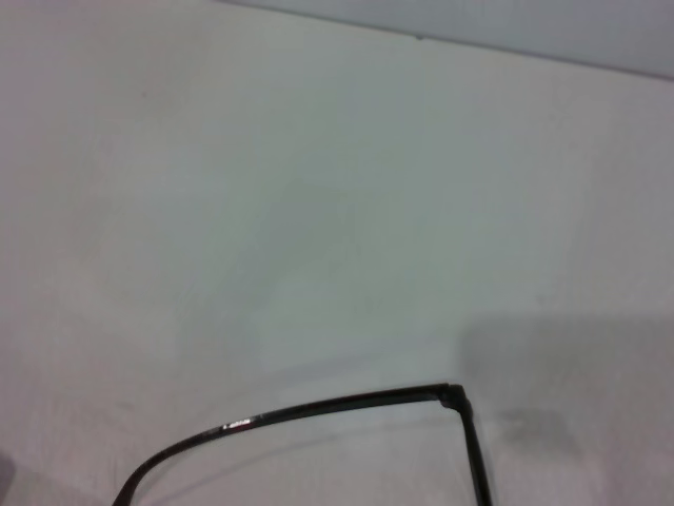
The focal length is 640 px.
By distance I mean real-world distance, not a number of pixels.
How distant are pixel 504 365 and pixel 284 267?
0.113m

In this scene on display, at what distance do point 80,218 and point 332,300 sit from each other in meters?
0.147

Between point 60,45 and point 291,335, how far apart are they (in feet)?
0.869

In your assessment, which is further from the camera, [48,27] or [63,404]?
[48,27]

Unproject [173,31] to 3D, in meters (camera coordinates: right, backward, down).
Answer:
(-0.109, -0.412, -0.143)

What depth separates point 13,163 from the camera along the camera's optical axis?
0.367 metres

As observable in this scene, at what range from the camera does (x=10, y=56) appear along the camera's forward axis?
0.416 metres

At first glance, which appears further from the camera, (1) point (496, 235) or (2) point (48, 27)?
(2) point (48, 27)

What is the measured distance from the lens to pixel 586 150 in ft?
1.087

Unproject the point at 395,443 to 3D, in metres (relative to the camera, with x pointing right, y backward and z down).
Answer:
(0.021, -0.264, 0.078)

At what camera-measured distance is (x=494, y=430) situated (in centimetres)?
26.1

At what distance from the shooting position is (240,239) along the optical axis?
32.5 centimetres

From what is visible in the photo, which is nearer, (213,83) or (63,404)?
(63,404)

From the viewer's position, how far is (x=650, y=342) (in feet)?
0.891

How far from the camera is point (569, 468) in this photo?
0.253m

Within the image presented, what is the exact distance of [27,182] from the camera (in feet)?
1.180

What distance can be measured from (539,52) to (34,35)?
1.053 feet

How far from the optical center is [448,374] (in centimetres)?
27.5

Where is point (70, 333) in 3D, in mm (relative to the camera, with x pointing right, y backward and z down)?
(-130, -306, 38)

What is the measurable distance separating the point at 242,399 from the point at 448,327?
3.81 inches

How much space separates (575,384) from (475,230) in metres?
0.086
